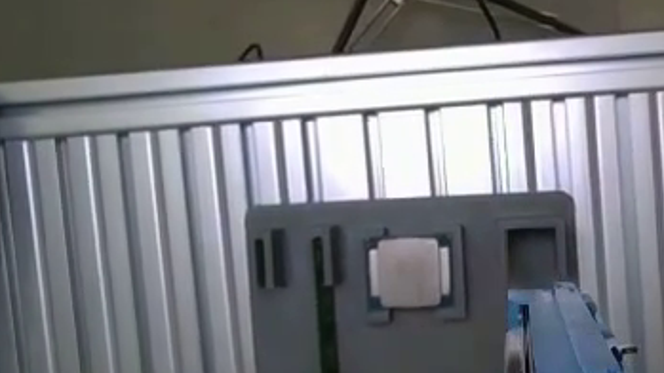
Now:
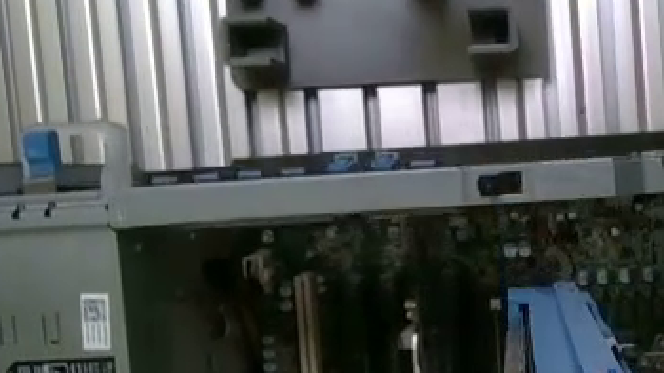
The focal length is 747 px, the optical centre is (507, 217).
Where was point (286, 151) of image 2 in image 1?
out of view
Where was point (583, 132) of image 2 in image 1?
out of view
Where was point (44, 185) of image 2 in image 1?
out of view
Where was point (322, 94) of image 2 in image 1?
out of view
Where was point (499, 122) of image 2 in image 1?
out of view
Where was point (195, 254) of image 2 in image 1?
out of view
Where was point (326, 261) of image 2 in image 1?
out of view
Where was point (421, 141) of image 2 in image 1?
out of view
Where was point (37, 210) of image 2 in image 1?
out of view
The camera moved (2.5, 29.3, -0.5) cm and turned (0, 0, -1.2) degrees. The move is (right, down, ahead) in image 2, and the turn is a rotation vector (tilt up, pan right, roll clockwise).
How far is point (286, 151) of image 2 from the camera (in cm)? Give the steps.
Same point in image 1: out of view, so can't triangulate
Estimated depth ≈ 49.3 cm
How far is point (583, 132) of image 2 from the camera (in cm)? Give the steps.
Same point in image 1: out of view, so can't triangulate
Estimated depth ≈ 49.2 cm
